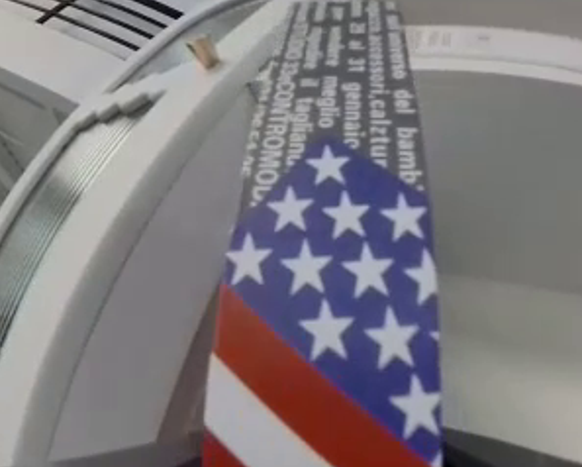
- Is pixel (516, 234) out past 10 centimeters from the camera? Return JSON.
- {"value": true}
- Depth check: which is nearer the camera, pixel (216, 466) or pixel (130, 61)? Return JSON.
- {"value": "pixel (216, 466)"}
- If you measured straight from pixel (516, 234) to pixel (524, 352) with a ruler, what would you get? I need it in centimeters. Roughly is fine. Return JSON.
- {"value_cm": 13}
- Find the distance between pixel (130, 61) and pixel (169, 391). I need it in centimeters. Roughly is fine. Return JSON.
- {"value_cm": 43}
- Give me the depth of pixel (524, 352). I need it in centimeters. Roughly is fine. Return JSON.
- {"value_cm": 23}
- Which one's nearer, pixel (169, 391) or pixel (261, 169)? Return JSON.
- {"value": "pixel (261, 169)"}
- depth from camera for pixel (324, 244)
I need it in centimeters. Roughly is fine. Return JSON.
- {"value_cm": 7}
